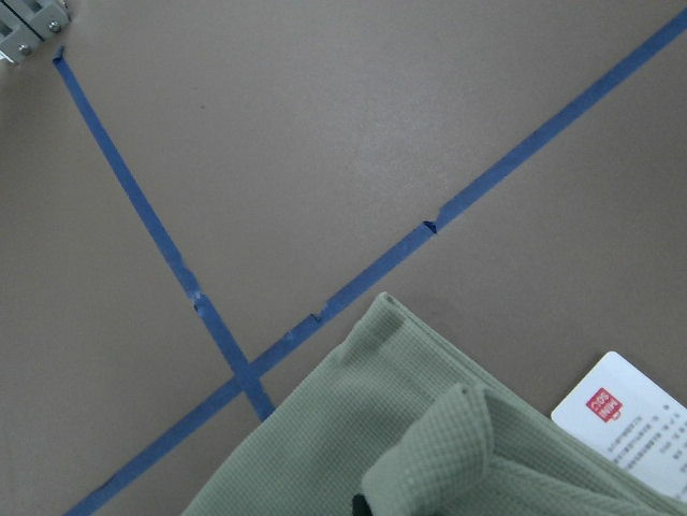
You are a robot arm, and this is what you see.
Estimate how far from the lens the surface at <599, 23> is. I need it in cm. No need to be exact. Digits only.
29
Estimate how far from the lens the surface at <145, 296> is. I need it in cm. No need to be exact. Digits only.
30
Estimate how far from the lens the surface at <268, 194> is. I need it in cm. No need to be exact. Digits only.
31
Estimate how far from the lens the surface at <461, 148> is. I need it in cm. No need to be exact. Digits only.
28
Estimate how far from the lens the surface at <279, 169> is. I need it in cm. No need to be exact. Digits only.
31
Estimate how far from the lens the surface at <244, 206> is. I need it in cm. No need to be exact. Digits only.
31
